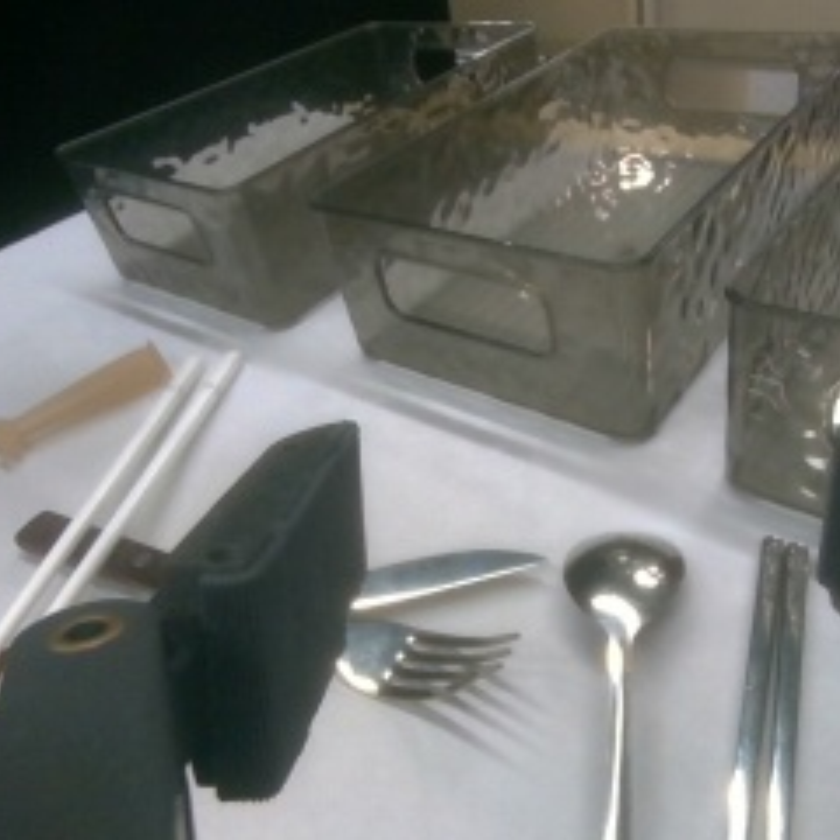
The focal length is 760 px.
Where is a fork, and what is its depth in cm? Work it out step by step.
Location: (404, 663)
Endpoints: (421, 697), (429, 631)
Span in the image = sqrt((429 - 421)^2 + (697 - 631)^2) = 66 px
Physical span ≈ 2.0 cm
Depth = focal length * physical span / span in the image = 760 * 2.0 / 66 = 23.0 cm
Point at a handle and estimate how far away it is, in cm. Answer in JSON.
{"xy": [134, 372], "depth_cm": 35.1}
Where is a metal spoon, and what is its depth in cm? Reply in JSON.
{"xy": [624, 568], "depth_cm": 23.8}
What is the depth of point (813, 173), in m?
0.370
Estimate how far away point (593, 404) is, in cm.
28.5
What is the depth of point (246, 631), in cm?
6.5
